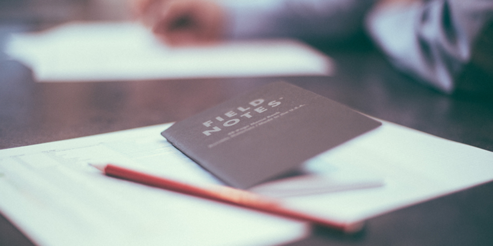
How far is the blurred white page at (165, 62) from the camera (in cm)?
101.1
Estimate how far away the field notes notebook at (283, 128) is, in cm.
54.1
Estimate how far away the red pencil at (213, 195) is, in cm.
50.3
